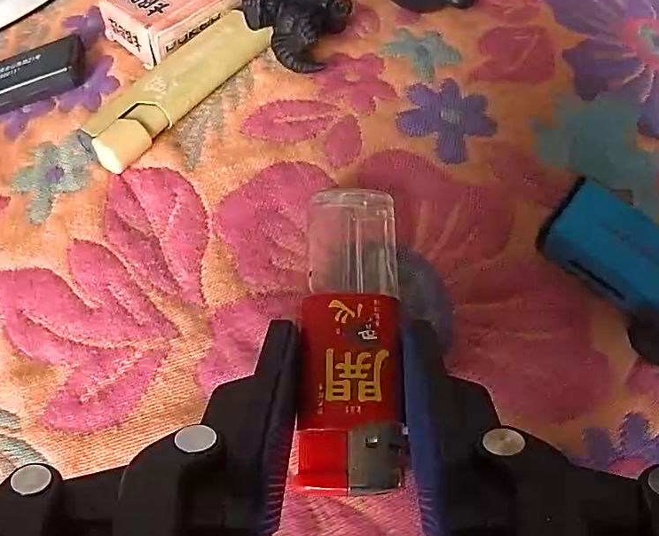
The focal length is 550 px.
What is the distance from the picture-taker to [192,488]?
2.97 inches

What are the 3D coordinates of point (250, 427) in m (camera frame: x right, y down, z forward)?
(-0.013, 0.027, 0.089)

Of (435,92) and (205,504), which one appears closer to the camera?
(205,504)

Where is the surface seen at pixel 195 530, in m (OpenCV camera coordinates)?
(-0.019, 0.038, 0.070)

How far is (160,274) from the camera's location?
14.5 centimetres

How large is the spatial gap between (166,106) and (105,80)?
4.4 centimetres

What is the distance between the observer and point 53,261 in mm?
148

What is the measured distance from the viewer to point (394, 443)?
4.36 inches

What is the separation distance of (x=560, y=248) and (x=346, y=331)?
0.059 meters

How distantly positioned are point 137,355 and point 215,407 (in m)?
0.048

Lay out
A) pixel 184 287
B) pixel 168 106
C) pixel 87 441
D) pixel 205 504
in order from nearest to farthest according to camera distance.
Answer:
1. pixel 205 504
2. pixel 87 441
3. pixel 184 287
4. pixel 168 106

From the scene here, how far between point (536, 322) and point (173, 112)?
0.126 meters

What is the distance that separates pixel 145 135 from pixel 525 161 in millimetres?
118

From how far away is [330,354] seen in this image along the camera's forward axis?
11.8 cm

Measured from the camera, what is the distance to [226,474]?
0.079 metres

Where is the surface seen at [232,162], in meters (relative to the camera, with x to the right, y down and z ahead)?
(-0.030, -0.032, 0.163)

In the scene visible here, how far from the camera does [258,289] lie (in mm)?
142

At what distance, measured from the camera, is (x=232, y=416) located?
0.092 m

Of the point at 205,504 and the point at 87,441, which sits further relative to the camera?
the point at 87,441

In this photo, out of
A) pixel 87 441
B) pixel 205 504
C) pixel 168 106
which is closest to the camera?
pixel 205 504

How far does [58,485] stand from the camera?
7.1 cm

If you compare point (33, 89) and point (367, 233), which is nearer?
point (367, 233)

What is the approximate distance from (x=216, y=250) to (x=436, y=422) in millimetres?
83
